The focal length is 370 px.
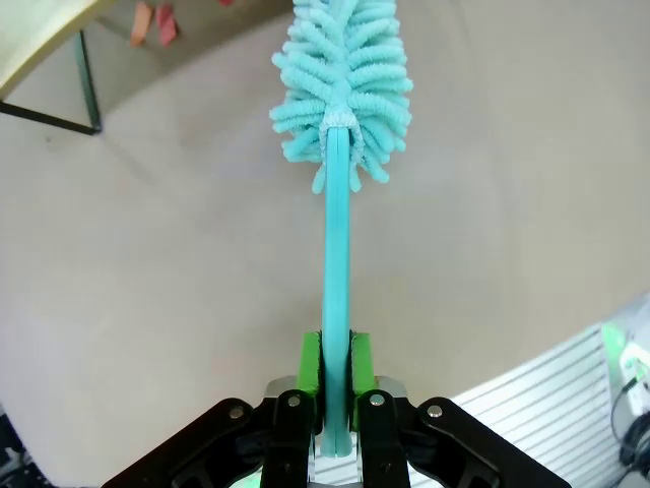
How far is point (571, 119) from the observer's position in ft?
1.003

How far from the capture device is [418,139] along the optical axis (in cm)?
31.5

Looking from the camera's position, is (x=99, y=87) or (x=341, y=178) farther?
(x=99, y=87)

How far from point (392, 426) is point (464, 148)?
0.927ft

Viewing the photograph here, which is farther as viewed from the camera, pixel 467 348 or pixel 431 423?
pixel 467 348

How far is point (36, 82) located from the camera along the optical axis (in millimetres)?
318

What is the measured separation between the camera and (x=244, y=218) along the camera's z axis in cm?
32.7

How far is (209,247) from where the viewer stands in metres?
0.330

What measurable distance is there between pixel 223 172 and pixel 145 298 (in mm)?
149

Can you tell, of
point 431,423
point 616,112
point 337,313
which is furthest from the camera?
point 616,112

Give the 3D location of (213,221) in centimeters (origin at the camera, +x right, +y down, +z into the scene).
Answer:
(-10.9, -2.7, 32.8)

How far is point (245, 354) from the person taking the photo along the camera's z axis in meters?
0.339

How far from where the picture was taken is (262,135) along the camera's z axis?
319 mm

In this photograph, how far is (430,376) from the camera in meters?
0.335

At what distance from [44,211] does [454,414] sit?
0.448 meters

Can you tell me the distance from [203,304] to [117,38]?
311 millimetres

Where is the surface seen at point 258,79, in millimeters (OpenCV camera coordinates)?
(-69, -159, 314)
